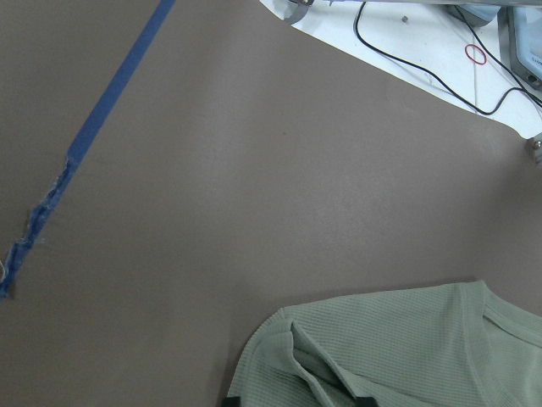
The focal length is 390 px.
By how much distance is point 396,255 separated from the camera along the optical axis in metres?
0.290

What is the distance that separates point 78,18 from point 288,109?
0.540ft

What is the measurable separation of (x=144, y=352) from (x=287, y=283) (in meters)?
0.093

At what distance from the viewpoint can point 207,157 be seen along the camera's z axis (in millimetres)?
269

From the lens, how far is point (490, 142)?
38.2 cm

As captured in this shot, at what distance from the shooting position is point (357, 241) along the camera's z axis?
0.929 ft

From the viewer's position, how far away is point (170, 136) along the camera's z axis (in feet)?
0.873

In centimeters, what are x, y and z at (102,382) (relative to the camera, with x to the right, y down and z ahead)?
(-8.4, 8.8, 19.6)

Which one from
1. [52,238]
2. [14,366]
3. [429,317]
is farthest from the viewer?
[429,317]

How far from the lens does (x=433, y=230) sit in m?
0.312

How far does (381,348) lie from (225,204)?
13.7cm

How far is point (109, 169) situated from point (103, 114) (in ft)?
0.131

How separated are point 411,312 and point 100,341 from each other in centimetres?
19.7

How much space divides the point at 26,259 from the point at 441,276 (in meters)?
0.273

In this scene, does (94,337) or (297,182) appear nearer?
(94,337)

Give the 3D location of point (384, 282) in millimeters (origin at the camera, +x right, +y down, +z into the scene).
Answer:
(80, 54, 277)

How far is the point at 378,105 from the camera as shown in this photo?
34.9 centimetres

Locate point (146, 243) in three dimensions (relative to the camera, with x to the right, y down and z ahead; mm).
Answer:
(-73, 22, 232)

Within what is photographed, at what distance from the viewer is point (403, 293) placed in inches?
10.82

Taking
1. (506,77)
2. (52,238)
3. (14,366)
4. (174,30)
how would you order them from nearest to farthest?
(14,366), (52,238), (174,30), (506,77)

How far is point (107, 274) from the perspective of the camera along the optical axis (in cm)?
21.8

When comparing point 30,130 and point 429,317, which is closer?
point 30,130

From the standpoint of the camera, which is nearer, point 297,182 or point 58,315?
point 58,315
